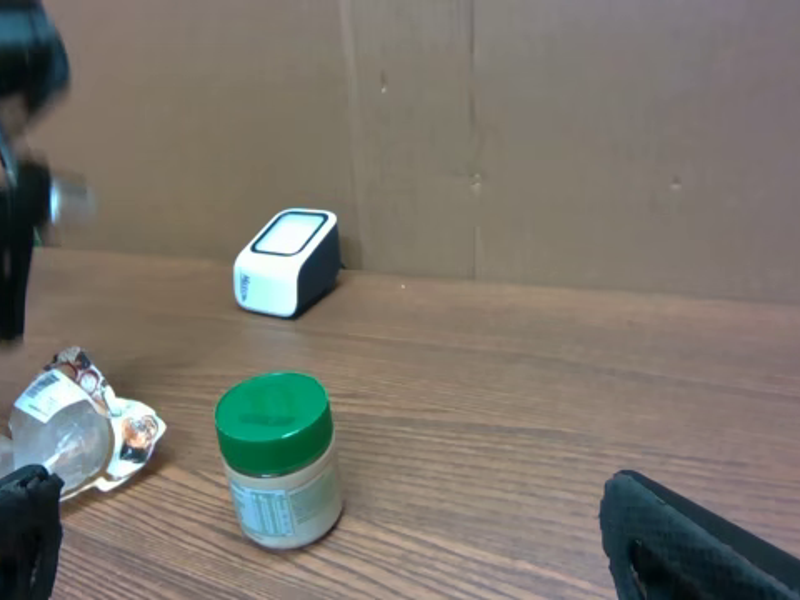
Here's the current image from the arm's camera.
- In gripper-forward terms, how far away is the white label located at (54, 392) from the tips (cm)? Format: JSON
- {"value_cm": 26.8}
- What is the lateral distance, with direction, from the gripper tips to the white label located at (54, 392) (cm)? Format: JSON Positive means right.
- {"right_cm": -22.2}
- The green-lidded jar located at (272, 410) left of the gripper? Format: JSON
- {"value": true}
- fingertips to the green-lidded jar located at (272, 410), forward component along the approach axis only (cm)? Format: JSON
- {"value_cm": 17.9}
